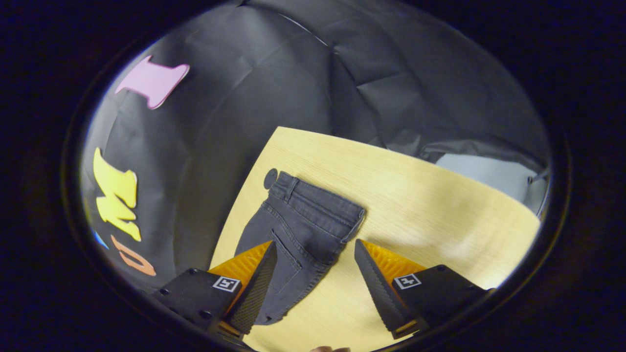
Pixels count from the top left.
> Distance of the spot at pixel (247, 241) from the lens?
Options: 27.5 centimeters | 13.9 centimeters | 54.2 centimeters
27.5 centimeters
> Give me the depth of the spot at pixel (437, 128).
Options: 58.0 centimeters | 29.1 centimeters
58.0 centimeters
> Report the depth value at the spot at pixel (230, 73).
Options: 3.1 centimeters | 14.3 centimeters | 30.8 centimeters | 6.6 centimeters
30.8 centimeters
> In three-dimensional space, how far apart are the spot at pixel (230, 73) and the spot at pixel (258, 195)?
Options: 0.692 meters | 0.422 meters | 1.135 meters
0.422 meters
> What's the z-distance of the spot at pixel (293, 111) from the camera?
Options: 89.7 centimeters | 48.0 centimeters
48.0 centimeters
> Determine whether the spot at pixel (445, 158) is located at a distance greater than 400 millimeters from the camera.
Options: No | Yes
Yes
